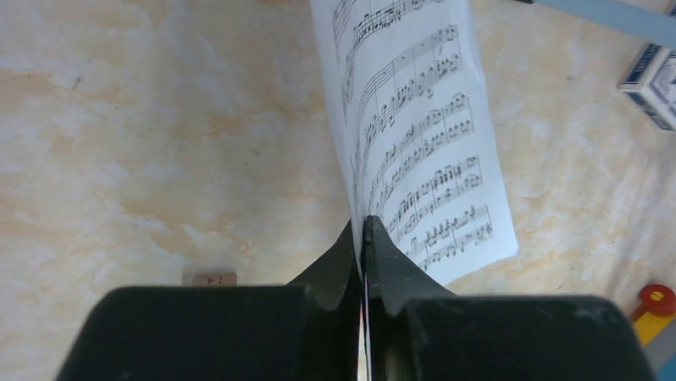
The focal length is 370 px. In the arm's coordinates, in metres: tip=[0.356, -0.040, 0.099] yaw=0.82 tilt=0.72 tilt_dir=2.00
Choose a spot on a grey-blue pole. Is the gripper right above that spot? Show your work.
Grey-blue pole: pixel (662, 29)
Going straight down, the gripper lands at: (323, 182)
Error right in the image ≈ 0.154 m
Error up in the image ≈ 0.084 m
Image right, in the arm's axes = (cos(yaw), sin(yaw)) = (cos(0.82), sin(0.82)) = (0.682, 0.731)
Image up, in the arm's axes = (-sin(yaw), cos(yaw)) = (-0.731, 0.682)
Move = error right × image right + error up × image up = 0.154 × (0.682, 0.731) + 0.084 × (-0.731, 0.682) = (0.044, 0.170) m
Goal = tip + move = (0.356, -0.040) + (0.044, 0.170) = (0.400, 0.130) m
Distance to move = √(0.044² + 0.170²) = 0.176 m
Lined up (within 0.02 m)? 0.176 ≥ 0.02, so no
